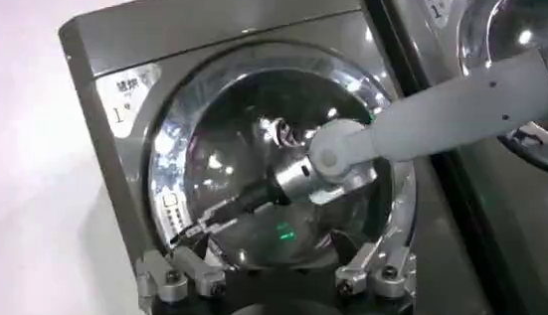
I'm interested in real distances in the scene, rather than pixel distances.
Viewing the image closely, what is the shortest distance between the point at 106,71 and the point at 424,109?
55.1 cm

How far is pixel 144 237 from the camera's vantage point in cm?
58.0

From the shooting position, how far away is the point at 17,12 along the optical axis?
134.2cm

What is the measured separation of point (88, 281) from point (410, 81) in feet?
4.26

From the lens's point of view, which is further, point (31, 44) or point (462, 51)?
point (31, 44)

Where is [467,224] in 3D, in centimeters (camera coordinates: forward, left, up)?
(77.9, -45.1, -15.6)

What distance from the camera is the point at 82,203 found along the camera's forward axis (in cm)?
126.0

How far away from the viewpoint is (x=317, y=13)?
2.481 feet

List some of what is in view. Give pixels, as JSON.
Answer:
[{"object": "dryer door", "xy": [267, 161]}]

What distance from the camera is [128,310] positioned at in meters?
1.23

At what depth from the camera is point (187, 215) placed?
0.59 meters

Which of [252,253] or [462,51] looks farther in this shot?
[462,51]

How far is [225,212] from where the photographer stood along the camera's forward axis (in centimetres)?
48.7

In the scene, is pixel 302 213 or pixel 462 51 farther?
pixel 462 51

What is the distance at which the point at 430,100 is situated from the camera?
0.39m

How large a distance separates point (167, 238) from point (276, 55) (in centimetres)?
41.1

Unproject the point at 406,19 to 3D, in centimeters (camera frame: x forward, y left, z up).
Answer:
(81.4, -31.9, 33.4)

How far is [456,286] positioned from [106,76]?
828 mm
